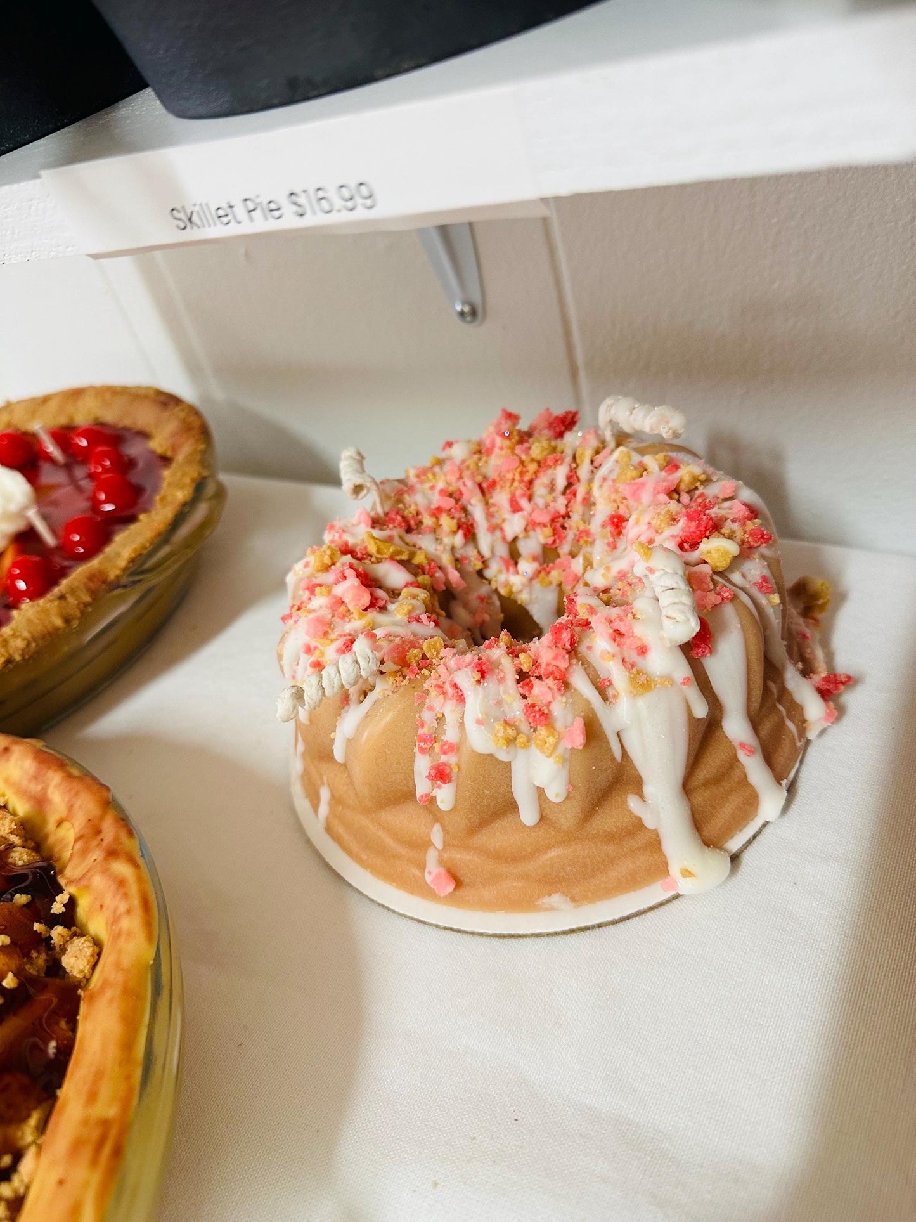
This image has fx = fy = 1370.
the metal shelf bracket width estimate:
2.1cm
the bundt cake candle located at (548, 672) to the white paper liner located at (487, 919) dist:
10.3cm
width of the bundt cake candle located at (548, 672) in scene:
20.7cm
viewer distance to the white paper liner:
53.4cm
